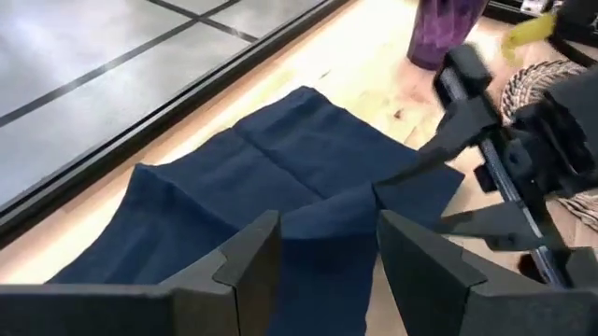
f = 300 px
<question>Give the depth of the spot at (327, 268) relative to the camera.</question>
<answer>24.5 cm</answer>
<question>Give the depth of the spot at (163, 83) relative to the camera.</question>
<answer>167.3 cm</answer>
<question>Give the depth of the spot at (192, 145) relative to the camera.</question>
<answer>32.6 cm</answer>
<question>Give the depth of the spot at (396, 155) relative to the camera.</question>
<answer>32.9 cm</answer>
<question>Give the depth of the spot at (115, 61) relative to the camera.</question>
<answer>178.8 cm</answer>
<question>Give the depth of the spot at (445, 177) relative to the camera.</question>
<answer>30.6 cm</answer>
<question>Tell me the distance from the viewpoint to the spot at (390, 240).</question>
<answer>9.4 cm</answer>
